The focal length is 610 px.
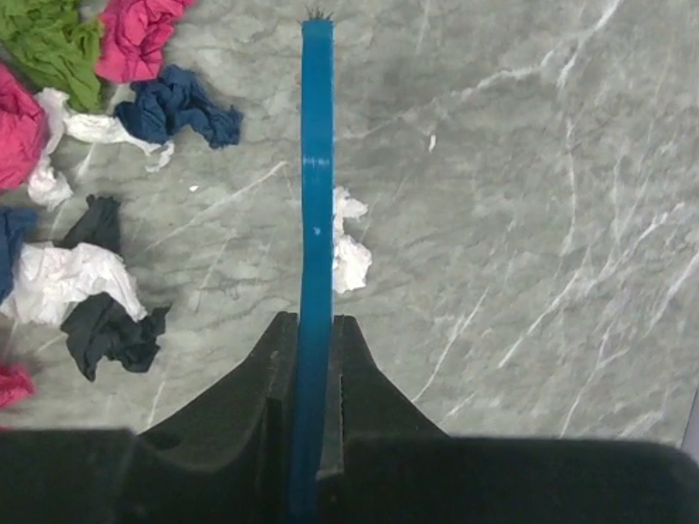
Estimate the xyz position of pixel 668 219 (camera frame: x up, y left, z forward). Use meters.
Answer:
(0.029, -0.216, 0.414)

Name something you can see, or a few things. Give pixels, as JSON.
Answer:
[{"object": "thin blue hand brush", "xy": [316, 168]}]

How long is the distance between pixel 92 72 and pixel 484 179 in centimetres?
21.3

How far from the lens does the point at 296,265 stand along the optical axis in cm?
32.6

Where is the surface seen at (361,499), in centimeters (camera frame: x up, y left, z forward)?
(-1.2, -0.1, 3.2)

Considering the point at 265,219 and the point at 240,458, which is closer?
the point at 240,458

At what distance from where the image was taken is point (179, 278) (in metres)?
0.30

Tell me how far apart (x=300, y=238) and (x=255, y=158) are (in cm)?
4.9

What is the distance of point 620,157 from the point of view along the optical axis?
0.38 metres

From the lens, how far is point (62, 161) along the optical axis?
27.0 centimetres

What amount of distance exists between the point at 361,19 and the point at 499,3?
80 millimetres

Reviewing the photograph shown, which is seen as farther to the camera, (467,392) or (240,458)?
(467,392)

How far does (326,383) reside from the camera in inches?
3.90

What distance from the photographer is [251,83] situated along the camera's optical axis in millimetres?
289

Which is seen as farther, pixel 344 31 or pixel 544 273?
pixel 544 273

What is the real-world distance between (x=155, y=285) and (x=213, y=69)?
0.11 metres

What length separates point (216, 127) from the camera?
0.28m

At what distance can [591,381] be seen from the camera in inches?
17.04
